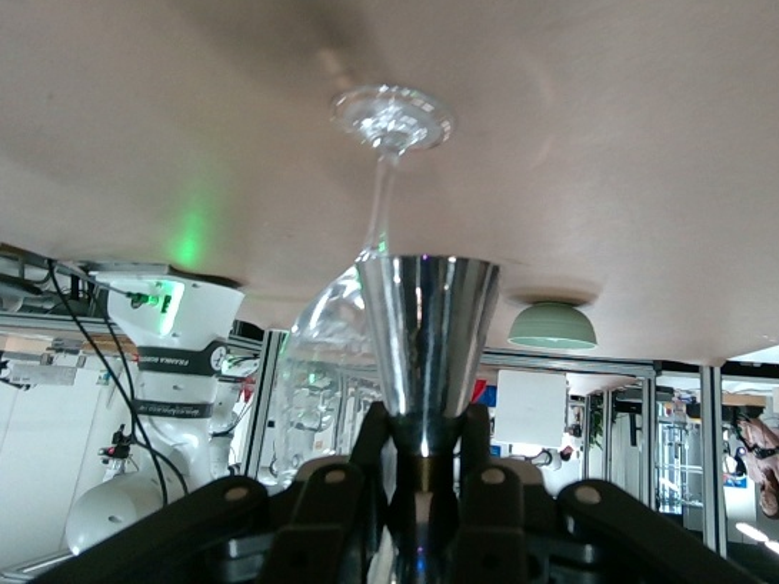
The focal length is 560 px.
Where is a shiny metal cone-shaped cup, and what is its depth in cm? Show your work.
Location: (430, 304)
Opposite edges: (427, 256), (427, 456)
Apparent size = 456 − 256 = 200 px
True size ≈ 5.1 cm
Distance = focal length × true size ÷ apparent size = 560 × 5.1 ÷ 200 = 14.3 cm
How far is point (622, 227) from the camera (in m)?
0.470
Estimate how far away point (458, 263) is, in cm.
13.8
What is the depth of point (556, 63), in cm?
25.4
